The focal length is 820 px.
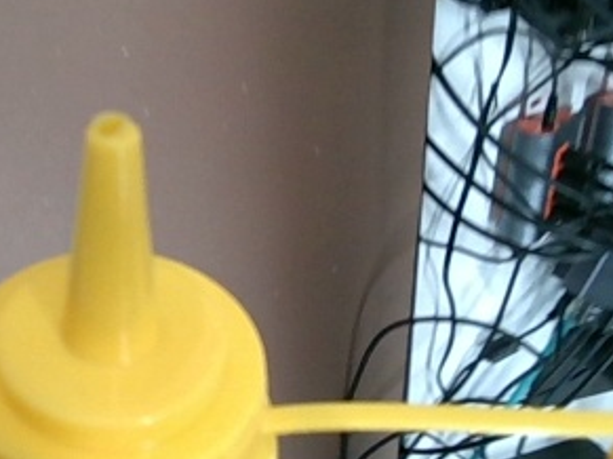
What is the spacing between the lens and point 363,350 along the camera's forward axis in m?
0.64

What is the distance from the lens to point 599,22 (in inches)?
20.48

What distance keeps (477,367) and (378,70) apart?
1.058ft

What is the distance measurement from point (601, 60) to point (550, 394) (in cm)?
34.3

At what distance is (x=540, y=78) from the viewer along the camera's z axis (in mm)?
599

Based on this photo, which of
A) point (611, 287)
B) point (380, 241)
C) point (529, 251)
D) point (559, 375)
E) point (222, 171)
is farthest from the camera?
point (559, 375)

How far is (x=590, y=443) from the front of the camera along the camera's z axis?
0.87 metres

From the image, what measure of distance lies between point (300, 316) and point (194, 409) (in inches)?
19.29

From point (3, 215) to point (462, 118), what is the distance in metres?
0.32

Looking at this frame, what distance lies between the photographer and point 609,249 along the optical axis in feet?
2.20

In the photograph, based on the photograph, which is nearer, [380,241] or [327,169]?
[327,169]

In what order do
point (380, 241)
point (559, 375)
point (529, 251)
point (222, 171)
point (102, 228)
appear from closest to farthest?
point (102, 228), point (222, 171), point (380, 241), point (529, 251), point (559, 375)

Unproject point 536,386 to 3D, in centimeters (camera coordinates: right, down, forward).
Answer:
(20.1, 14.1, 77.0)

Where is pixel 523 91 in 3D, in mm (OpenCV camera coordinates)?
(148, -96, 598)

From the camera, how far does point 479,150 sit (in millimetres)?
599

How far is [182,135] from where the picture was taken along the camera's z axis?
454mm

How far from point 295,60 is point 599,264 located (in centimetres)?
35.2

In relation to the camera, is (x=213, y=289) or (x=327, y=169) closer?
(x=213, y=289)

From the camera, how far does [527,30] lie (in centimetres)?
56.7

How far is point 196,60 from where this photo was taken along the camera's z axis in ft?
1.43

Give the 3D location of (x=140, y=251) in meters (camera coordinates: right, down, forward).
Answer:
(-0.019, 0.002, 0.090)

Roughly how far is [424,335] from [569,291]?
0.437 feet
